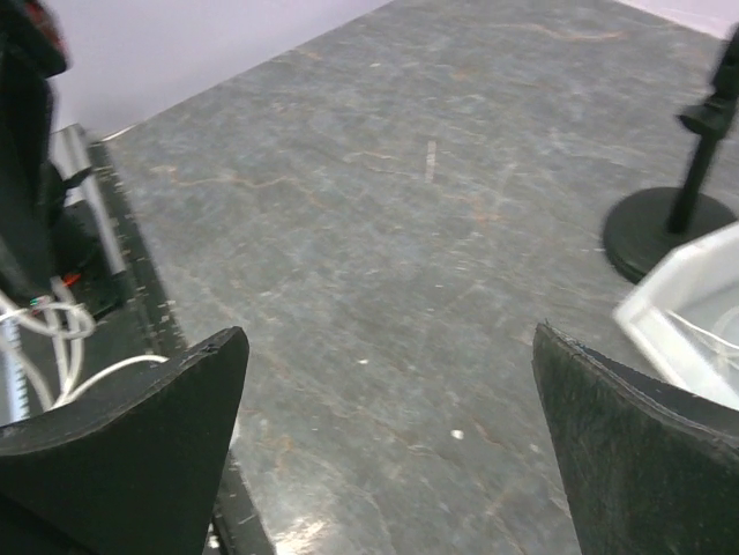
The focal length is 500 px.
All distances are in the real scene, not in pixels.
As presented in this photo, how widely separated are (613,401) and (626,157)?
18.95 inches

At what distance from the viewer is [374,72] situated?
690mm

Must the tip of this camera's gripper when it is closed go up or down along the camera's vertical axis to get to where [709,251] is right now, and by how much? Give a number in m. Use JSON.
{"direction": "up", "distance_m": 0.035}

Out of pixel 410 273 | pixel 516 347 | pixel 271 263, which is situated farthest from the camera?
pixel 271 263

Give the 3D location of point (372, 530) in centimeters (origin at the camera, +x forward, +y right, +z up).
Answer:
(33.9, 0.3, -17.2)

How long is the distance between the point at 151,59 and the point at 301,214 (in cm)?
42.6

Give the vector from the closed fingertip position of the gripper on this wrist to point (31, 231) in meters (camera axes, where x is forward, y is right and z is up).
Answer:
(0.016, -0.115, 0.032)

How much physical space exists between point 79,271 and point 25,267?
44.0cm

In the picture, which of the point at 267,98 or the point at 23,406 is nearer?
the point at 23,406

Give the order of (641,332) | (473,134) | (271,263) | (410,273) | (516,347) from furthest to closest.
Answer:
1. (473,134)
2. (271,263)
3. (410,273)
4. (516,347)
5. (641,332)

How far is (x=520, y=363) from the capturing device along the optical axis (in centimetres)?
38.7

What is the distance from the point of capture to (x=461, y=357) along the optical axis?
40.2 cm

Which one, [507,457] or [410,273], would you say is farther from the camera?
[410,273]

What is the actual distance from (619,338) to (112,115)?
2.556 feet

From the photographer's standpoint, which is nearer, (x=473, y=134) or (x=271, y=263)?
(x=271, y=263)

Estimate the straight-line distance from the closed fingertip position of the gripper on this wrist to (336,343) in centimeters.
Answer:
29.0

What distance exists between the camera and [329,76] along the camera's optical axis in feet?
2.322

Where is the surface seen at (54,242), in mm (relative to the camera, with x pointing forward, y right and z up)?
(518, -318, 36)

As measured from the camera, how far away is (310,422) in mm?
396

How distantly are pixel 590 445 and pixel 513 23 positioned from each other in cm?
73.0

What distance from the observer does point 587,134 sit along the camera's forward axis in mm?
529

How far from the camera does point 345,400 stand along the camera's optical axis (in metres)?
0.401

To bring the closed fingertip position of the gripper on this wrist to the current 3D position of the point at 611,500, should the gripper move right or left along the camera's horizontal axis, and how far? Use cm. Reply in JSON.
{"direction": "right", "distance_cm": 4.1}

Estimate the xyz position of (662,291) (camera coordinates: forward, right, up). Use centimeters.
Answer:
(34.4, 20.9, -1.0)

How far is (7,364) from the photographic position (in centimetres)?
49.7

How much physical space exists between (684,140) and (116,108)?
77.9cm

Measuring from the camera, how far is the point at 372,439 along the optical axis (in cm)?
37.7
